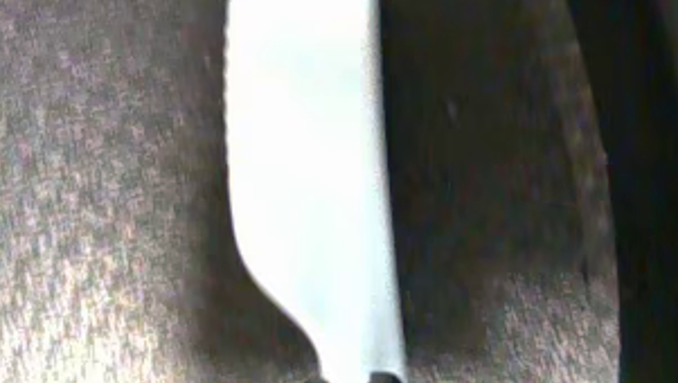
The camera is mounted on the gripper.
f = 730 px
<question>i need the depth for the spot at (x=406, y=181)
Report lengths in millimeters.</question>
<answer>About 107 mm.</answer>
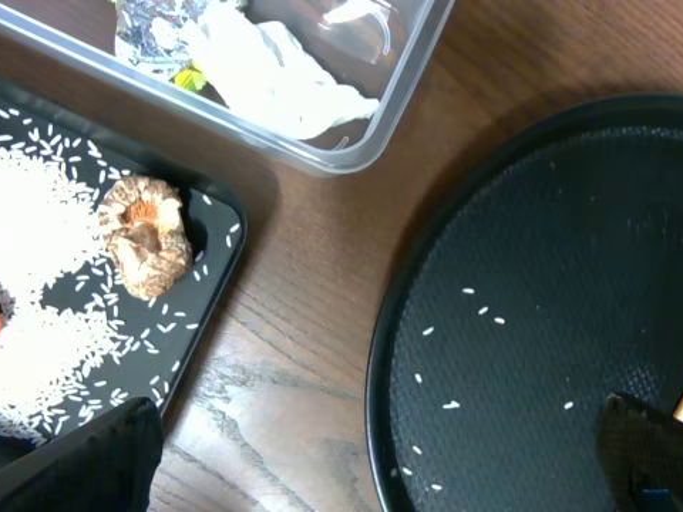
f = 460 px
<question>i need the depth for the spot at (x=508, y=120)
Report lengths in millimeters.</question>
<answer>About 279 mm.</answer>
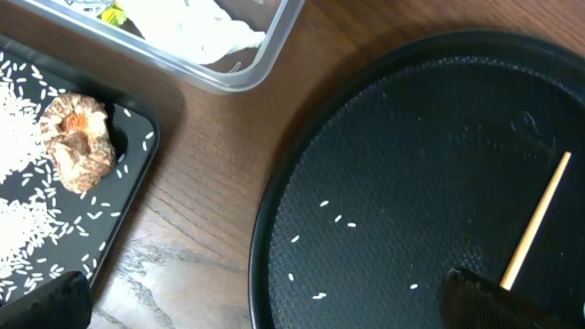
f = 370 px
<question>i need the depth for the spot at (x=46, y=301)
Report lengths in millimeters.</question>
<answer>About 74 mm.</answer>
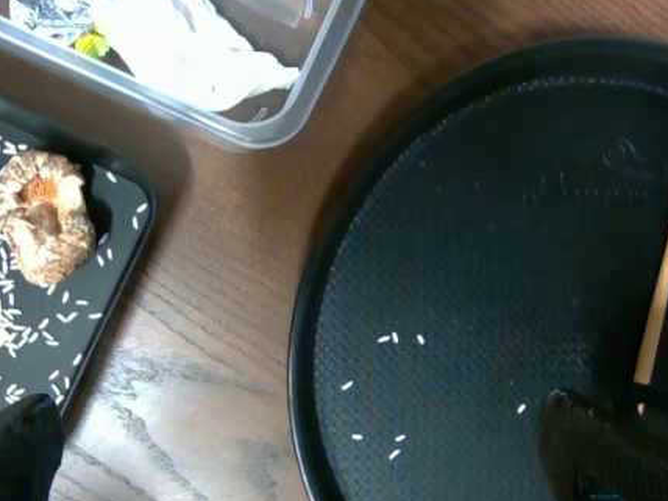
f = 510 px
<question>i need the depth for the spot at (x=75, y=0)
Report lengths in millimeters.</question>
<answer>About 232 mm.</answer>
